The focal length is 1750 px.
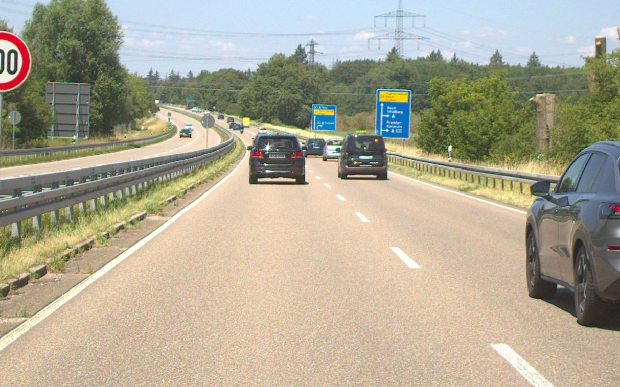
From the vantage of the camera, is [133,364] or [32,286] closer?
[133,364]

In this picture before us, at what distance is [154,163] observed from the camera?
44.1 meters

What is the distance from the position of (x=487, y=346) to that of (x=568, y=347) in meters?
0.61

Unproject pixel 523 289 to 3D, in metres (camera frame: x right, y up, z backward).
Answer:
(2.19, -0.98, -18.03)

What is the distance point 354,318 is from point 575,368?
3554mm

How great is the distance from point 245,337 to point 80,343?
1.30 m

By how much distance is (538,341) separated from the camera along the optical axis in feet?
43.8

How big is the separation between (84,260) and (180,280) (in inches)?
114

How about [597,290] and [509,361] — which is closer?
[509,361]

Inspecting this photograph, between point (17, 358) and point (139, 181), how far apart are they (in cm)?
2532

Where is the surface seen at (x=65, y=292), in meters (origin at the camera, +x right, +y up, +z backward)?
(-2.43, -0.97, -17.39)

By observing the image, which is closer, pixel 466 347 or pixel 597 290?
pixel 466 347

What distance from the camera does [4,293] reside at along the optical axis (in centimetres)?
1505

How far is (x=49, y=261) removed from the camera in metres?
19.6

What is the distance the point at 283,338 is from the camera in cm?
1348

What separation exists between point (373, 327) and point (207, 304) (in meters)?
2.51

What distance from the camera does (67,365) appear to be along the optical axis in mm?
11740

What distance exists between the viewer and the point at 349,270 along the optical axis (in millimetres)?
20254

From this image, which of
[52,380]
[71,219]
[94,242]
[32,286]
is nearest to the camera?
[52,380]

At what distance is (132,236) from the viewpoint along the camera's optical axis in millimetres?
26819

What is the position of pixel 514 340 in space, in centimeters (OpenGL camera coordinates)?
(156, -111, -1336)

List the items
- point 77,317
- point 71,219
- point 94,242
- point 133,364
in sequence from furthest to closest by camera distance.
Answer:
point 71,219
point 94,242
point 77,317
point 133,364

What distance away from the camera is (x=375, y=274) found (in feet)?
65.1
